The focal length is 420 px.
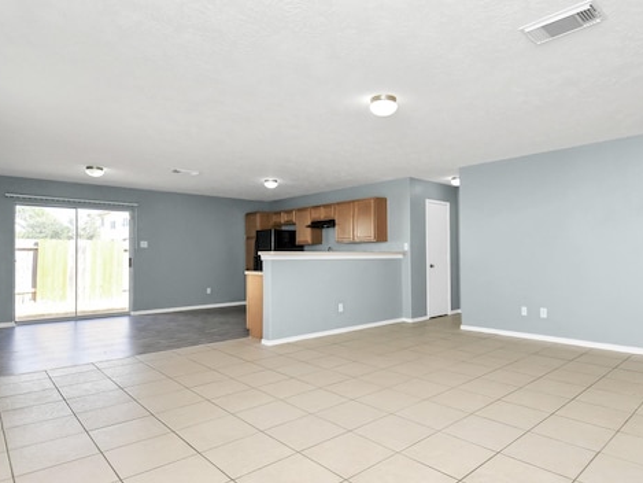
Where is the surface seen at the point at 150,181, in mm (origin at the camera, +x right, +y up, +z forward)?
(-3031, 1057, 7790)

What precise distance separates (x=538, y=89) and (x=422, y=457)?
9.40 ft

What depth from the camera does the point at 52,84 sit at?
341 centimetres

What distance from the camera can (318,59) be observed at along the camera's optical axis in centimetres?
286

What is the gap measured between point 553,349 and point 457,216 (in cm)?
364

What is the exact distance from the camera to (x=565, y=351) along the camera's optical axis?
4.56m

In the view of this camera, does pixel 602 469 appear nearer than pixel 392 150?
Yes

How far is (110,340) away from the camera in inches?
231

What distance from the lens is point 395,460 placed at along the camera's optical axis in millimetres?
2276

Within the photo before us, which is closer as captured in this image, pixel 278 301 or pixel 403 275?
pixel 278 301

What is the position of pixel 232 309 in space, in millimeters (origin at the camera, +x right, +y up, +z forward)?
(-1878, -1456, 9142)

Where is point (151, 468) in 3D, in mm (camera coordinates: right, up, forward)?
(-901, -1214, 2304)

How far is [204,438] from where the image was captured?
105 inches

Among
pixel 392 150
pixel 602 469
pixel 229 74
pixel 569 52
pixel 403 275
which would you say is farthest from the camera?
pixel 403 275

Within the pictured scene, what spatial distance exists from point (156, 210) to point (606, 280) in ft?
25.8

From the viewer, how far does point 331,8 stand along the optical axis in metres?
2.26

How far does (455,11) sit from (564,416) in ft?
8.80

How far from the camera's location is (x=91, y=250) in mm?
8087

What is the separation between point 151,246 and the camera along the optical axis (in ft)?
28.6

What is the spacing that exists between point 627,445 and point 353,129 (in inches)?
138

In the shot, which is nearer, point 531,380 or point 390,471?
point 390,471

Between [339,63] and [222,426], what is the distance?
2570 mm

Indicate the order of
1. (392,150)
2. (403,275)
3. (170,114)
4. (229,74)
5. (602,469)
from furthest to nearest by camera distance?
(403,275) → (392,150) → (170,114) → (229,74) → (602,469)
